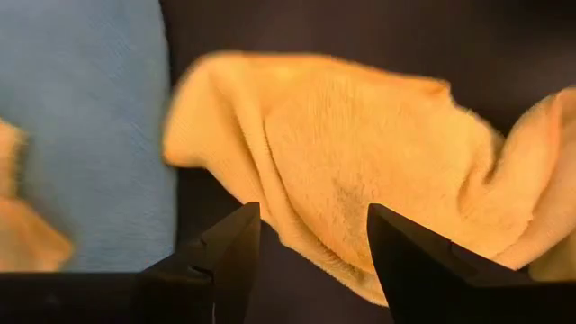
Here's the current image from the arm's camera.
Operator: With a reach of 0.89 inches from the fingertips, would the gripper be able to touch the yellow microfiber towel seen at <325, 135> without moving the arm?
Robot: No
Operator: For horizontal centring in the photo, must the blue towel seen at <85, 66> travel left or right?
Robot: right
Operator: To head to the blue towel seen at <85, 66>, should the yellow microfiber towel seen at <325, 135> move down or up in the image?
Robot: up
